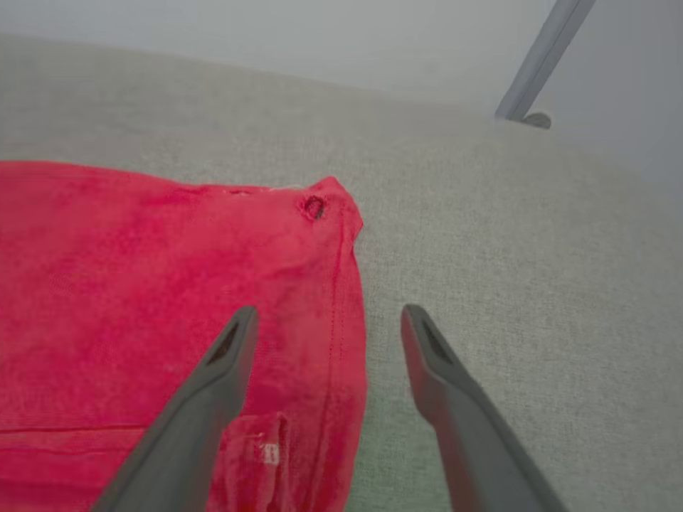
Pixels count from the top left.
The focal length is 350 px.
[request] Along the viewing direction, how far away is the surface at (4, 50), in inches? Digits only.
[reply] 10.6
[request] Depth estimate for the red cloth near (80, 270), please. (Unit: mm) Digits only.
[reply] 168
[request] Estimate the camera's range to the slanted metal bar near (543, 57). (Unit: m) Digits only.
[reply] 0.435
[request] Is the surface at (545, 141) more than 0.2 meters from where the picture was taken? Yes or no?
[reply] yes
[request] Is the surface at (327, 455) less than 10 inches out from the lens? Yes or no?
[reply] yes
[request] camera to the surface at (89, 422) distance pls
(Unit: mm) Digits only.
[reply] 137
